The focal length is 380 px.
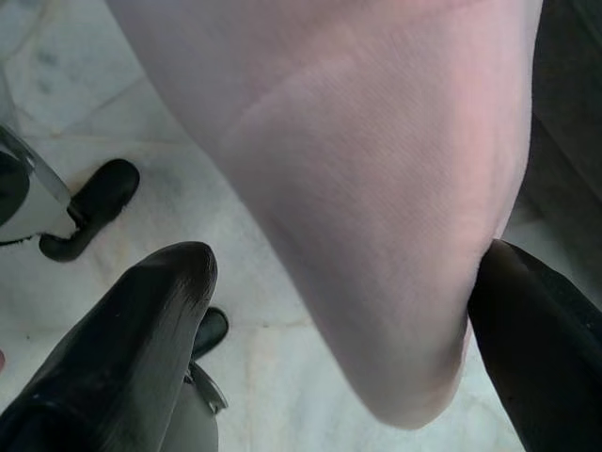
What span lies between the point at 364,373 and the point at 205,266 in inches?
1.82

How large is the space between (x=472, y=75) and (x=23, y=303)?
0.72 m

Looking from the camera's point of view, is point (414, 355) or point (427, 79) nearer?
point (427, 79)

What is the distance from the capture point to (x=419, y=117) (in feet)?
0.21

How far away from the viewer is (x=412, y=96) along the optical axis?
6.3cm

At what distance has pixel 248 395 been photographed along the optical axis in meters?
0.61

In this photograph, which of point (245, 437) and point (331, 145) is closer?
point (331, 145)

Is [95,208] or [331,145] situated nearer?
[331,145]

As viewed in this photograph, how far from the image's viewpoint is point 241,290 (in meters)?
0.62

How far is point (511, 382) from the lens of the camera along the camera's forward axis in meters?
0.07

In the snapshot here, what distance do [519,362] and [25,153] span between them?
1.177ft

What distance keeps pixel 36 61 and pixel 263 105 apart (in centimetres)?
72.4

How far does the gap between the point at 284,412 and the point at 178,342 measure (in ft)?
2.02

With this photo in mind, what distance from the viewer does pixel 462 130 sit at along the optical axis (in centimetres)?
6.7

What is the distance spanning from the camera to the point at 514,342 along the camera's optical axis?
0.243 ft

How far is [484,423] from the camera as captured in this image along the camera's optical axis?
2.205ft

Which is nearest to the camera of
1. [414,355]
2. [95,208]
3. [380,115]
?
[380,115]

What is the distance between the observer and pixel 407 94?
0.207 feet

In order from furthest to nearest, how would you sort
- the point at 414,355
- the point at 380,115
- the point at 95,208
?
the point at 95,208
the point at 414,355
the point at 380,115

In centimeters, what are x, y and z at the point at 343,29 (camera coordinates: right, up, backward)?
(0.7, 3.1, -6.2)

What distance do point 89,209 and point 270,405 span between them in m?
0.42

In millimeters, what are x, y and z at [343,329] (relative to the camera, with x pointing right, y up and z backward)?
(10, -25, -85)

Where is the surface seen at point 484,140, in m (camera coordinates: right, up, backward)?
(0.034, 0.014, -0.070)
